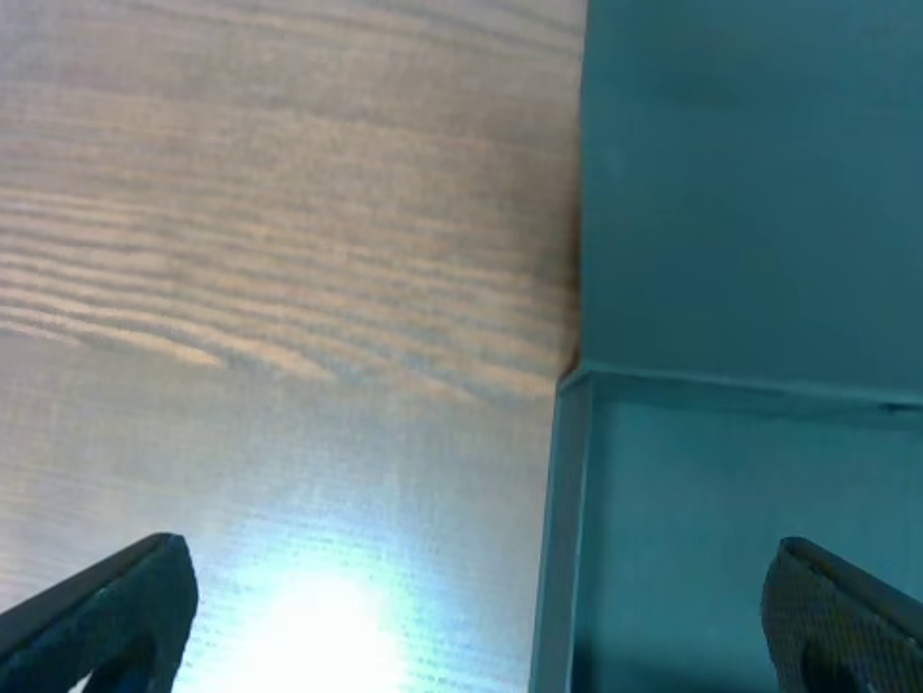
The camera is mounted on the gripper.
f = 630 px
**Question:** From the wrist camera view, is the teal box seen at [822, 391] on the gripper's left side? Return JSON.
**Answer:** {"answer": false}

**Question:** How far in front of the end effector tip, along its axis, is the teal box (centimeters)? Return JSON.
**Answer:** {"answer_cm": 13.7}

